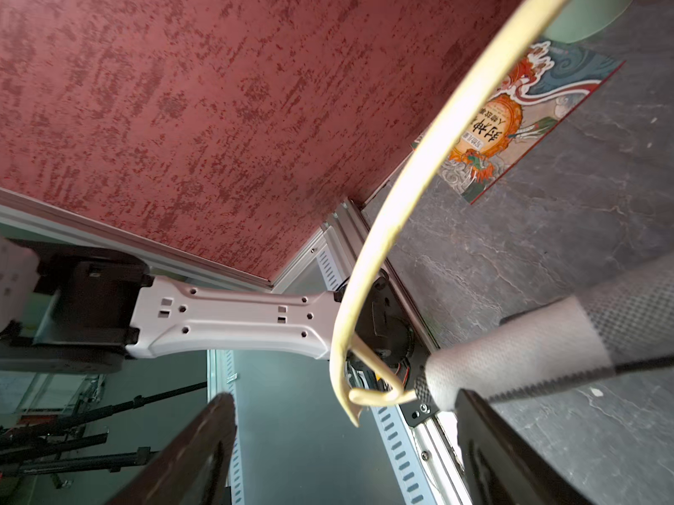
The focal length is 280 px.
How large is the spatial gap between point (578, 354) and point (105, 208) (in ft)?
2.057

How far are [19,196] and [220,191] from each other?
0.916 ft

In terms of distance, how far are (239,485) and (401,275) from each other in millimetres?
503

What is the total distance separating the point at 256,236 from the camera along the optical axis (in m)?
0.623

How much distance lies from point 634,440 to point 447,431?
0.170 m

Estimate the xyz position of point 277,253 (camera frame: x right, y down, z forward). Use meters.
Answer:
(-0.141, 0.002, 0.676)

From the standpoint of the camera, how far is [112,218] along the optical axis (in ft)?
1.647

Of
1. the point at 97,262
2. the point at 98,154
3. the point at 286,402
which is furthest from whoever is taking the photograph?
the point at 286,402

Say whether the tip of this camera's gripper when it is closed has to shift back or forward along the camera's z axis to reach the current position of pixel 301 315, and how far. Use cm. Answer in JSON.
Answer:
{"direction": "forward", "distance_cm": 20.1}

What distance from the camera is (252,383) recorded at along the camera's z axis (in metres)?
0.644

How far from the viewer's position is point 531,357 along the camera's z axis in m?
0.123

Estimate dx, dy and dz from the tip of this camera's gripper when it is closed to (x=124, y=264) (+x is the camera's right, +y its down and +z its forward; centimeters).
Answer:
(-19.5, -3.9, 16.5)

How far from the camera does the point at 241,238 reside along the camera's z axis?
61.3cm

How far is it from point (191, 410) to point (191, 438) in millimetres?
2678

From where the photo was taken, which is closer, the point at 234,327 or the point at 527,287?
the point at 234,327

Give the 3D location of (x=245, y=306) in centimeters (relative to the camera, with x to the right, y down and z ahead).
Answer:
(-9.0, 5.0, 28.1)

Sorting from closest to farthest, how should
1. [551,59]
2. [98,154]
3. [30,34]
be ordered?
1. [30,34]
2. [551,59]
3. [98,154]

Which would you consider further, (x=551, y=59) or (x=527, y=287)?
(x=551, y=59)

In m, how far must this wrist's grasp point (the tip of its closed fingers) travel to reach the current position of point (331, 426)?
0.426

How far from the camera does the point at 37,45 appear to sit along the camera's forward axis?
0.337m

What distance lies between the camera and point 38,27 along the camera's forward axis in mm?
327

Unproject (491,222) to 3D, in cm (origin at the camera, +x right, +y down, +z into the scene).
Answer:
(21.6, -3.9, 39.2)

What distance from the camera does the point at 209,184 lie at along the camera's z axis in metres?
0.511

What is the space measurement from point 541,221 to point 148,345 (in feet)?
1.448

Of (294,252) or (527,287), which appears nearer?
(527,287)

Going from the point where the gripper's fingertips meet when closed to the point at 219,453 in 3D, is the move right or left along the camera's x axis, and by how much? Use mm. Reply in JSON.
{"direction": "left", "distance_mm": 37}

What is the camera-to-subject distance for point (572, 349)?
115 millimetres
